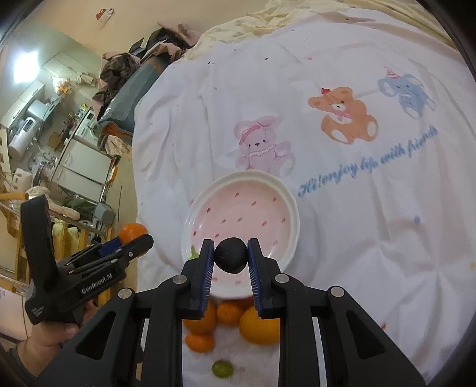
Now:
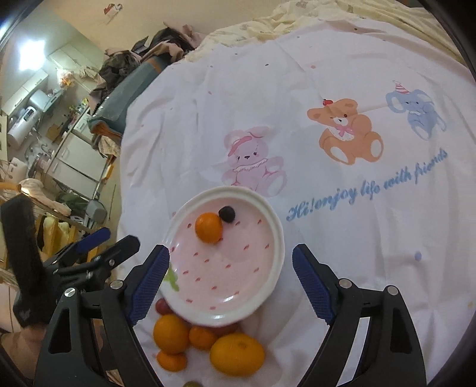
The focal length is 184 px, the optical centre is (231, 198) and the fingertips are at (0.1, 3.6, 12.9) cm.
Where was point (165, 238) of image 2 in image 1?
[186, 224]
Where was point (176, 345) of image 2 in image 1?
[204, 325]
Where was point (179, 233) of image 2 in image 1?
[200, 218]
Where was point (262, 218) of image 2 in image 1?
[277, 196]
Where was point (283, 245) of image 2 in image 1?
[298, 217]
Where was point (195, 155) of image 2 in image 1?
[208, 146]
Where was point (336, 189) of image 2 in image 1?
[338, 166]
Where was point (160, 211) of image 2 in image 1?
[178, 200]
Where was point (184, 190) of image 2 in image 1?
[200, 178]
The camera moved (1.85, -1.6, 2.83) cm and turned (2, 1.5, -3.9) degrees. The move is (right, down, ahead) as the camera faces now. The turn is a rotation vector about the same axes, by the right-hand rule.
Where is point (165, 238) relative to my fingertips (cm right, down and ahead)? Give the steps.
In image 1: (186, 224)
Lens distortion: too large to triangulate
Depth ≈ 28.6 cm
Right of the camera ≈ -10.9 cm
Down from the camera ≈ 6.7 cm
Offset = (right, down, depth) - fingertips = (-10.9, 6.7, 28.6) - (0.1, 3.6, 12.9) = (-11.0, 3.1, 15.7) cm
If I closed now, would that point be between the fingertips? no
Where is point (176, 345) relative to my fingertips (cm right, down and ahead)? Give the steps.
In image 1: (204, 325)
Lens distortion: too large to triangulate
Depth ≈ 17.8 cm
Right of the camera ≈ -7.3 cm
Down from the camera ≈ 19.7 cm
Offset = (right, down, depth) - fingertips = (-7.3, 19.7, 17.8) - (0.1, 3.6, 12.9) = (-7.4, 16.1, 4.9) cm
If I closed now, would that point be between the fingertips? no
